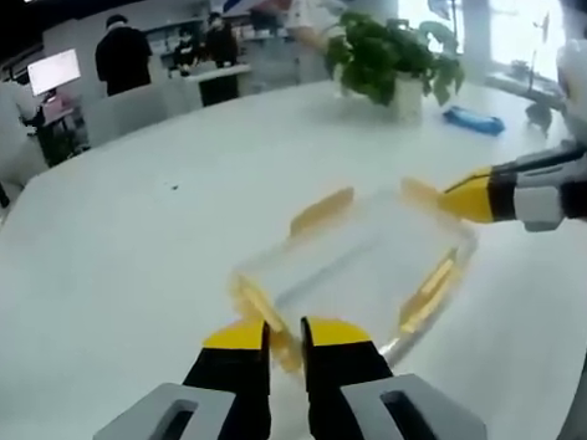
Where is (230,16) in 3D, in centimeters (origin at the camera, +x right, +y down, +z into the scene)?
(-90.4, -295.8, 294.1)

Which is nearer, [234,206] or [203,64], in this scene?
[234,206]

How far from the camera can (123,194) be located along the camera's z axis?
1.357 feet

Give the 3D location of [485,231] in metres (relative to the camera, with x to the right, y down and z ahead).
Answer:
(0.237, 0.020, 0.263)

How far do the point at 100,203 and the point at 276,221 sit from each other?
0.35 meters

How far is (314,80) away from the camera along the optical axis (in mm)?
1253

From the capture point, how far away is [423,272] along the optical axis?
0.23m

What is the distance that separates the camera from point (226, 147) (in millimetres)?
537

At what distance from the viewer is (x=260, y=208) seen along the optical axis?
34.6 centimetres

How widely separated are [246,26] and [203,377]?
4000 millimetres

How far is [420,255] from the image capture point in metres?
0.25

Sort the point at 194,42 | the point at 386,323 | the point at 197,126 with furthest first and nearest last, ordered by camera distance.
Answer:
the point at 194,42, the point at 197,126, the point at 386,323

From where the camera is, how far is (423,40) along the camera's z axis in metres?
0.49

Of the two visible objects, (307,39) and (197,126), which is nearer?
(197,126)

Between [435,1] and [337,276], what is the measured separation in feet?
6.53

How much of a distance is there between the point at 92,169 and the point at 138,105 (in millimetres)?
338

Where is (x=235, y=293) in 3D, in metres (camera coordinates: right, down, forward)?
(-0.053, 0.070, 0.237)

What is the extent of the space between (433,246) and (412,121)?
45.6 centimetres

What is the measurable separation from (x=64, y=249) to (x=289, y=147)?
45.4 cm

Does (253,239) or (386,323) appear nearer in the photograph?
(386,323)

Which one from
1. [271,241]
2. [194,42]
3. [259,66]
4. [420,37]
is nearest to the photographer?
[271,241]

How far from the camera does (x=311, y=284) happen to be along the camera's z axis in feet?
0.79

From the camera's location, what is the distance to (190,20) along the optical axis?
278.3 cm
